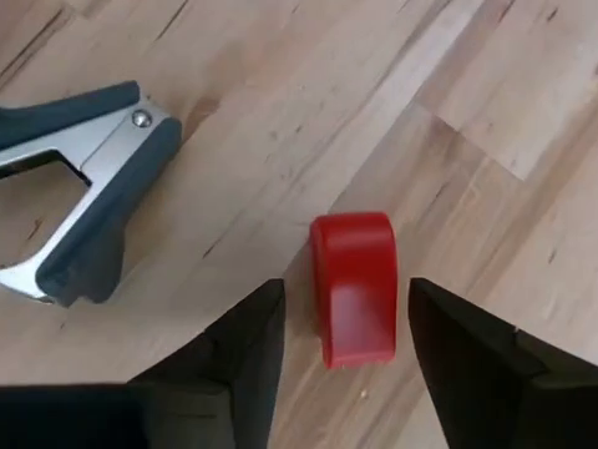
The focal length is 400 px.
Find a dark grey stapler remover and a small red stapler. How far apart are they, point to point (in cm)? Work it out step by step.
Dark grey stapler remover: pixel (117, 190), depth ≈ 9.8 cm
Small red stapler: pixel (353, 289), depth ≈ 9.6 cm
Difference across the image ≈ 6.2 cm
Depth difference = 9.8 − 9.6 = 0.2 cm
Total distance = √(difference across the image² + depth difference²) = √(6.2² + 0.2²) = 6.2 cm
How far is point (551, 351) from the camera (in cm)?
6.6
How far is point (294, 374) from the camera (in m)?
0.111
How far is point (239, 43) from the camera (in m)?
0.124
